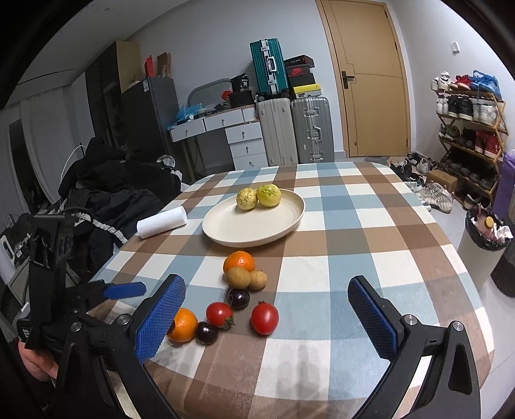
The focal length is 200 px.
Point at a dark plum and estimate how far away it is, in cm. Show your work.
Pixel: (239, 298)
Endpoints: (226, 298), (250, 300)
Apparent span = √((250 − 226)² + (300 − 298)²) = 24 px
Actual span ≈ 2.6 cm
Distance from the camera = focal length × actual span / apparent span = 200 × 2.6 / 24 = 21.7 cm
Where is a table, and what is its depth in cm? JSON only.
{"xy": [370, 226], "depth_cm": 29.2}
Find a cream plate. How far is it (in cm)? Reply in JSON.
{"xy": [254, 222], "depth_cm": 36.1}
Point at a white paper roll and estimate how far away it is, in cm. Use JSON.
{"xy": [162, 222], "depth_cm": 39.7}
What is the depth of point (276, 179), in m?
0.55
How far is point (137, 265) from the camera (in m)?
0.32
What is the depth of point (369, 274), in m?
0.21
